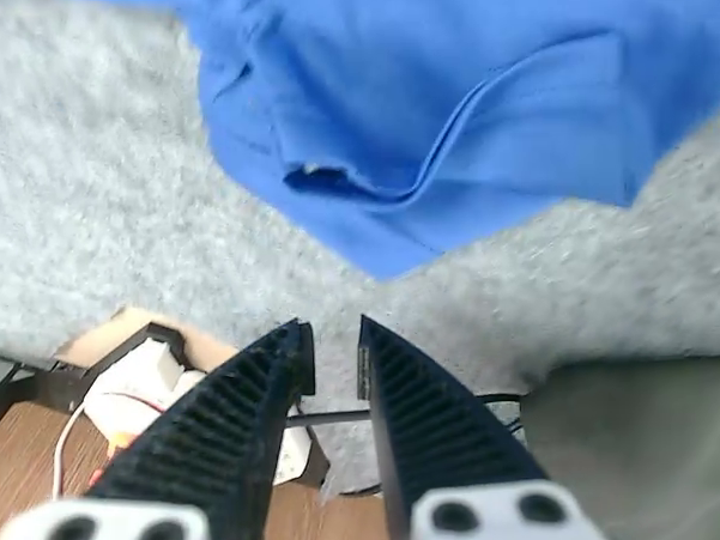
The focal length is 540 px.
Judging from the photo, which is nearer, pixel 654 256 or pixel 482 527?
pixel 482 527

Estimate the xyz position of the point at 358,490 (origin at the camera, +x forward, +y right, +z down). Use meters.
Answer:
(0.301, -0.001, 0.121)

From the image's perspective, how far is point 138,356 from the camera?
233 mm

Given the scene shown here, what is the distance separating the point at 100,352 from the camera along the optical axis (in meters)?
0.258

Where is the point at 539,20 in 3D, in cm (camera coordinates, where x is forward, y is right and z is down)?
(13.7, 4.5, -6.3)

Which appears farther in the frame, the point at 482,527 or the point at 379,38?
the point at 379,38

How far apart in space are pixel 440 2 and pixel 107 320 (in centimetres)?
18.9

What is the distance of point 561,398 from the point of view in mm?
203

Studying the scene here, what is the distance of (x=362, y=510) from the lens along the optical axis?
323mm

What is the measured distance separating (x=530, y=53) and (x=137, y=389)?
0.199 metres

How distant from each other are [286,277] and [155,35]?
0.092 m

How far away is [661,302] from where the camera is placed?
7.52 inches

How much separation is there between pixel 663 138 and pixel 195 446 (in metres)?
0.141

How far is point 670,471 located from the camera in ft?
0.658

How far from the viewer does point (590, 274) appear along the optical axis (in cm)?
18.7

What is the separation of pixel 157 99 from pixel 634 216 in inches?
6.00

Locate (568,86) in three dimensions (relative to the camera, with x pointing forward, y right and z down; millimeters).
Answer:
(144, 55, -48)

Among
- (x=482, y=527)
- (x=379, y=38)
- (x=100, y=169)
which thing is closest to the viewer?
(x=482, y=527)

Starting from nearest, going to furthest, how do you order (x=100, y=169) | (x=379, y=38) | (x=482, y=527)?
(x=482, y=527) → (x=379, y=38) → (x=100, y=169)

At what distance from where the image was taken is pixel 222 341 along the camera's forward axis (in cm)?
23.7

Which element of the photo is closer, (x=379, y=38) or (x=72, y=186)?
(x=379, y=38)

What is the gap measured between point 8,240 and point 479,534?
0.713 ft

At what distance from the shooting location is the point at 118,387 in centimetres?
23.5
